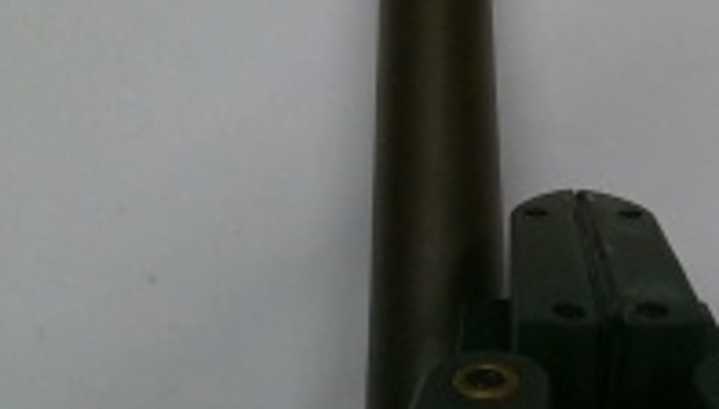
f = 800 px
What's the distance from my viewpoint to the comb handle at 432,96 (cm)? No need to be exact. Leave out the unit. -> 11
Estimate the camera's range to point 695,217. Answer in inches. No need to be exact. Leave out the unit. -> 5
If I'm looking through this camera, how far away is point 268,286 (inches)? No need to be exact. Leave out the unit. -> 5
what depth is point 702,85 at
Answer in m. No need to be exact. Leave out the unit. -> 0.13
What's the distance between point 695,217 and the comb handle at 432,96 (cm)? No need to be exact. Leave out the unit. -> 5
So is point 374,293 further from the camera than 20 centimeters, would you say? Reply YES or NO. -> NO
